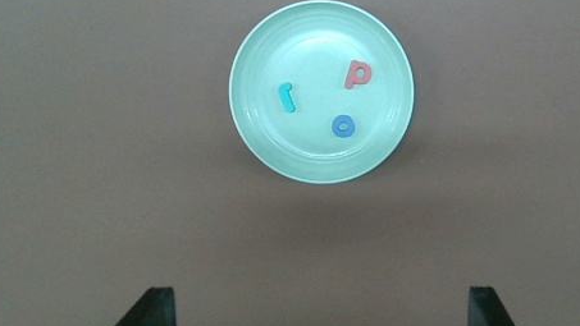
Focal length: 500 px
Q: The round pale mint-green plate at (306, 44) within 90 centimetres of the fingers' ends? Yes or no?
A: yes
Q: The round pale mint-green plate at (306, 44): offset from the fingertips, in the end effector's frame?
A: 4.3 centimetres left, 10.1 centimetres up, 38.8 centimetres forward
